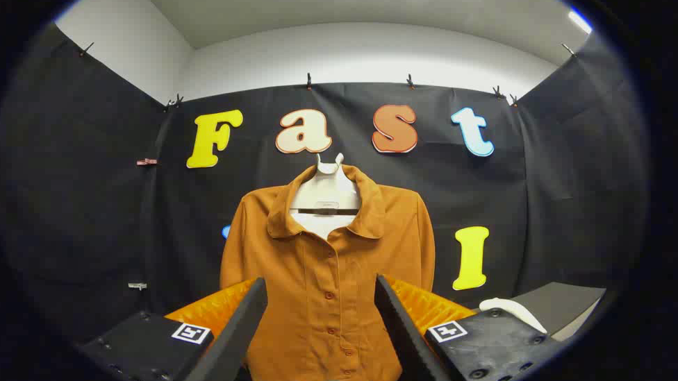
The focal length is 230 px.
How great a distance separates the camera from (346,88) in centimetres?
109.0

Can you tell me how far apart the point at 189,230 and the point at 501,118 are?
185.0 centimetres

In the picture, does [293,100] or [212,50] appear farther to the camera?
[212,50]

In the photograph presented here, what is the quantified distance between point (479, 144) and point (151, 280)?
1930 mm

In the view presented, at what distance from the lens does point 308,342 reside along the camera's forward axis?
1.152ft

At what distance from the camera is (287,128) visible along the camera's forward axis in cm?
103.4

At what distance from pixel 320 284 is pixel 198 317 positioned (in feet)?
1.14

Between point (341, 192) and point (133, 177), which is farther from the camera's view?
point (133, 177)

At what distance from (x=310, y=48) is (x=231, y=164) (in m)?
1.21

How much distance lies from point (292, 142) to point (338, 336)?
90.0cm

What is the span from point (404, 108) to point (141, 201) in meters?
1.52

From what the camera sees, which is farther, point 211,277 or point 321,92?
point 321,92

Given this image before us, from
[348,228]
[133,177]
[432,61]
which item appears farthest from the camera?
[432,61]

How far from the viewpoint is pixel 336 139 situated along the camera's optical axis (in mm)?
1006

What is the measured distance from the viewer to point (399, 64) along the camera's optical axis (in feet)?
4.28

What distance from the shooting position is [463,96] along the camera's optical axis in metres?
1.09

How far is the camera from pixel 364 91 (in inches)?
42.64

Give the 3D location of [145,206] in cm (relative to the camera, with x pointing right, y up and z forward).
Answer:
(-103.2, -11.1, 89.4)

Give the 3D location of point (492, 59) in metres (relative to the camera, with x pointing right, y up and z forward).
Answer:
(1.429, 1.331, 1.356)

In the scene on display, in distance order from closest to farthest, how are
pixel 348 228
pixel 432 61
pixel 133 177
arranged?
pixel 348 228 → pixel 133 177 → pixel 432 61

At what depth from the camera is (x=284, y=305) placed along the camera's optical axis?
15.00 inches

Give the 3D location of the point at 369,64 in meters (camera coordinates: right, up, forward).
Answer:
(0.226, 0.978, 1.313)

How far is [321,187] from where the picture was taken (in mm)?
487
